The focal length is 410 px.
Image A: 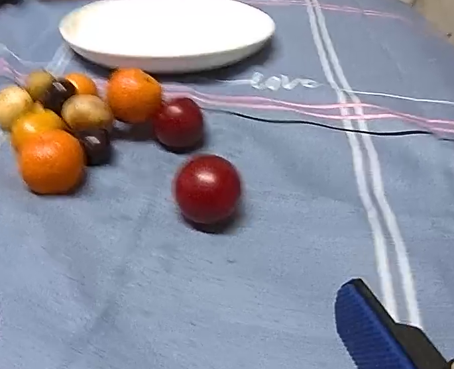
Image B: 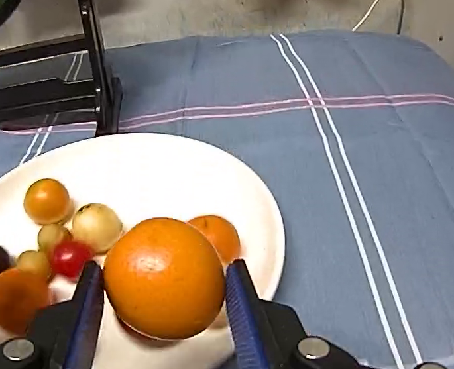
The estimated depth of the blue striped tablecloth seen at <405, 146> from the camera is 14in.
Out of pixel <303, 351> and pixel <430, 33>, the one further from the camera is pixel <430, 33>.
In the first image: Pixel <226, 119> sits 13in from the camera.
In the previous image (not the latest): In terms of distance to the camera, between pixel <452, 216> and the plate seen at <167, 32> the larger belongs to the plate seen at <167, 32>.
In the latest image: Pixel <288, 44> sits 21in from the camera.
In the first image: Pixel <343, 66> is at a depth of 17in.
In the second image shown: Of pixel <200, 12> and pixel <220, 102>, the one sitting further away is pixel <200, 12>.
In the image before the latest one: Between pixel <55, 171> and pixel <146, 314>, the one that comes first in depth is pixel <146, 314>.
